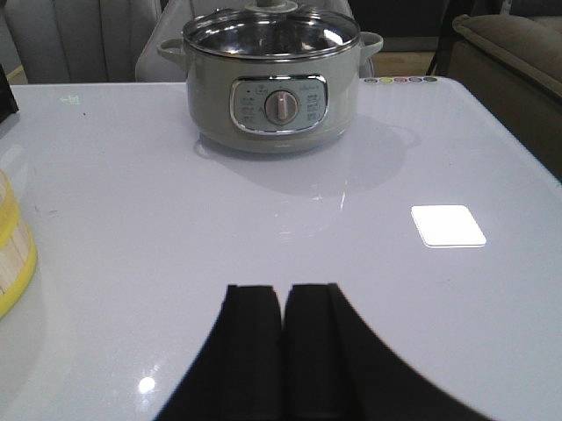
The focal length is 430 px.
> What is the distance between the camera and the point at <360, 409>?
0.073 m from the camera.
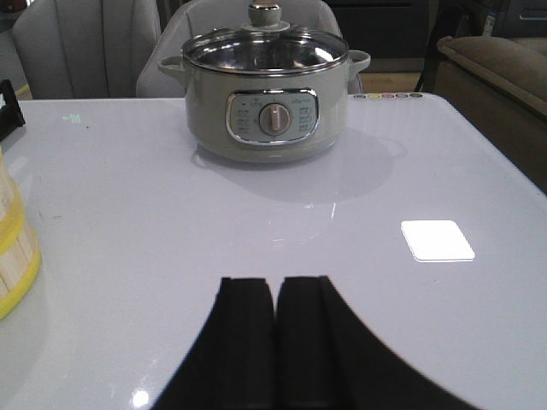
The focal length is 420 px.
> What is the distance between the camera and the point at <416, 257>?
0.440 m from the camera.
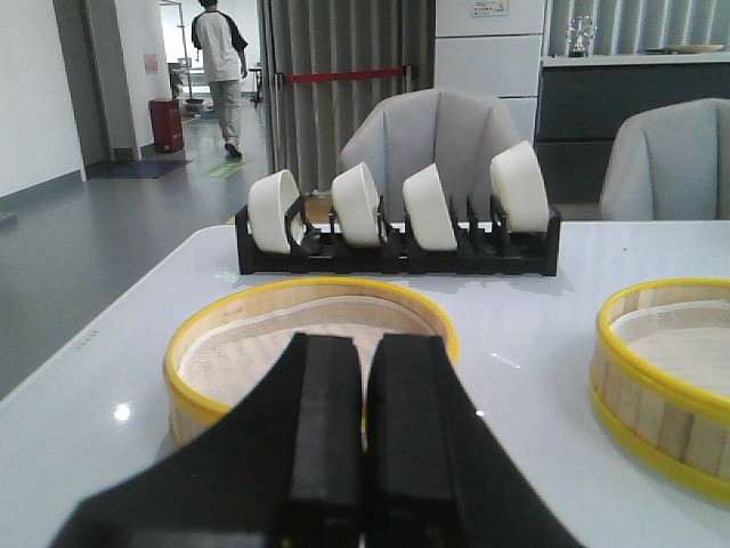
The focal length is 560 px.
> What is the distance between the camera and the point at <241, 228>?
0.712 m from the camera.
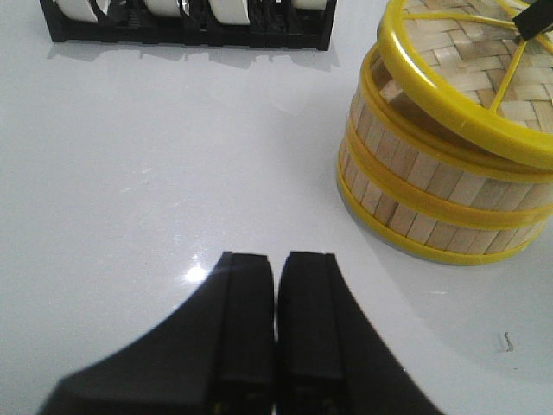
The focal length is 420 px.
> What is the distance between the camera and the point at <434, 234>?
0.379 m from the camera.
